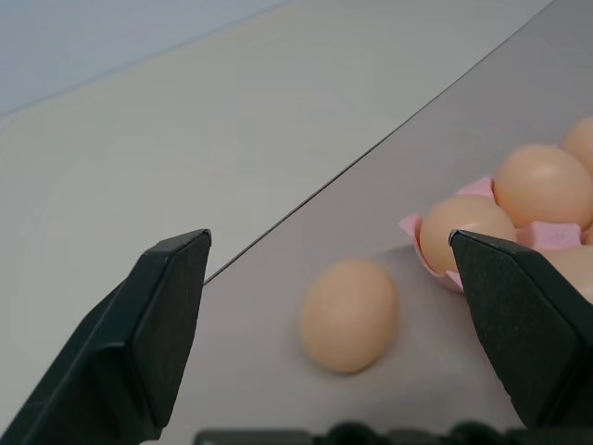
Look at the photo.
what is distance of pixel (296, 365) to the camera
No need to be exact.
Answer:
Approximately 15cm.
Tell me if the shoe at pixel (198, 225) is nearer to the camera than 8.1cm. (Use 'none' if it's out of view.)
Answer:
none
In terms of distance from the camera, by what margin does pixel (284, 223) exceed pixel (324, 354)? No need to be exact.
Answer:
9cm farther.
